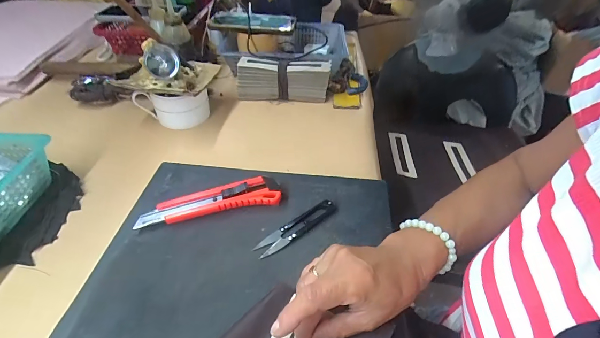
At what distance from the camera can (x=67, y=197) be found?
38.4cm

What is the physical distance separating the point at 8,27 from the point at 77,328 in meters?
0.876

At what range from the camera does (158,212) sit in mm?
334

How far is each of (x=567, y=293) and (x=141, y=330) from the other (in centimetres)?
30.0

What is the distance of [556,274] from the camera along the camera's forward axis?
0.168 metres

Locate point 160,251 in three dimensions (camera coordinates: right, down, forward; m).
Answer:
(-0.143, 0.084, 0.317)

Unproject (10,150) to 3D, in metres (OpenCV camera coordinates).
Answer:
(-0.349, -0.022, 0.373)

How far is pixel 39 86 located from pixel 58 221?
364 millimetres

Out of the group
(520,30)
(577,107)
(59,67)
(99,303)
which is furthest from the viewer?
(520,30)

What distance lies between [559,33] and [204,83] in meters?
1.567

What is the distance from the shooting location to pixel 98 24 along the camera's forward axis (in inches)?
23.34

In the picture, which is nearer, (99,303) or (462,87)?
(99,303)

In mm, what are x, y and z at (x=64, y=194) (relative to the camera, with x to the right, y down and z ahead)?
(-293, 32, 386)

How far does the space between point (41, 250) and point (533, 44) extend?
5.653ft

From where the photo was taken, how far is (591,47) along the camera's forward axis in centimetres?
131.3

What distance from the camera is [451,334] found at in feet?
1.105

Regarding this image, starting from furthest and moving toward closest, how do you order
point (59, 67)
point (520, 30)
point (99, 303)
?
point (520, 30) → point (59, 67) → point (99, 303)

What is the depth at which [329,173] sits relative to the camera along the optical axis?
1.996 ft

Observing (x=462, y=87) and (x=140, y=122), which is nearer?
(x=140, y=122)

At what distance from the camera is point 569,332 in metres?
0.153

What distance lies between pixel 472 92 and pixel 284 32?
582mm

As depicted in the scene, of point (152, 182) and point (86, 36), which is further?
point (86, 36)

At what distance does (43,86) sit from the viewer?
57.7cm
